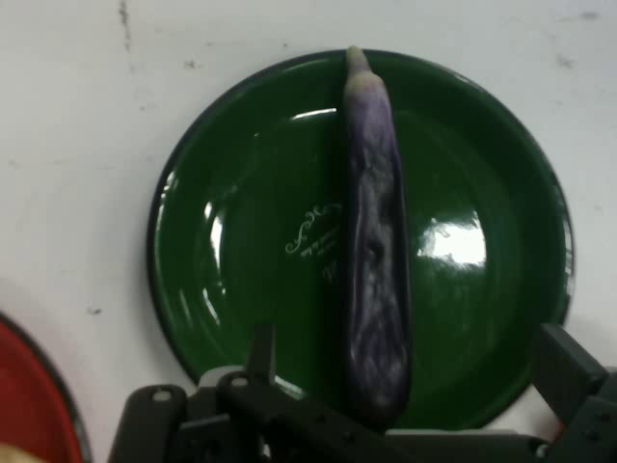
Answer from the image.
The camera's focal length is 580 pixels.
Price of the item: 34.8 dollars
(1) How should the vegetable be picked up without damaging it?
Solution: Grip it gently around the middle across its narrow width so that its skin isn't bruised.
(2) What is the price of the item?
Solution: The item's price is 34.8 dollars.
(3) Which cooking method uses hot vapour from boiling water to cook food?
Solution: Steaming
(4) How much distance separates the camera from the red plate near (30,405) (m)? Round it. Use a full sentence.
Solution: The depth of the red plate near (30,405) is 0.30 m.
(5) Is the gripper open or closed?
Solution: Open
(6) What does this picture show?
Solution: A long purple eggplant lies on a round green plate on a white, scuffed surface, with part of a red dish at the left and black gripper fingers at the bottom.
